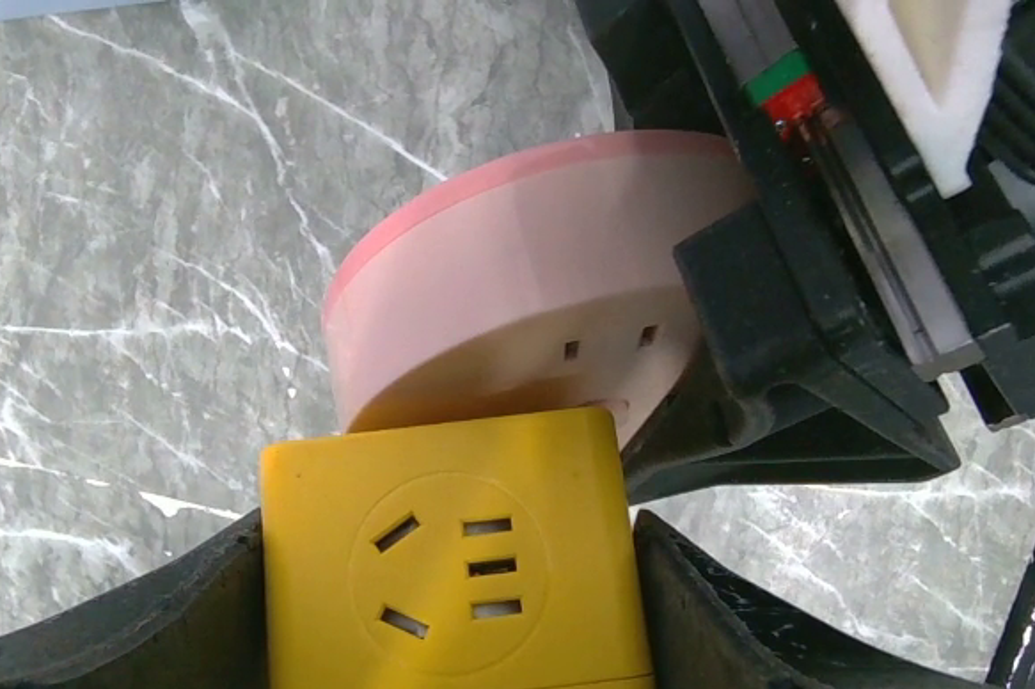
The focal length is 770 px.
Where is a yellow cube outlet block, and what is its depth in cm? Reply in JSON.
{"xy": [464, 684], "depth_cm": 11.2}
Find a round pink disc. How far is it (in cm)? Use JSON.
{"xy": [506, 309], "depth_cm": 11.2}
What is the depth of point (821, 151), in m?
0.09
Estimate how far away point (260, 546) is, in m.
0.12
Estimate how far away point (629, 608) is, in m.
0.12
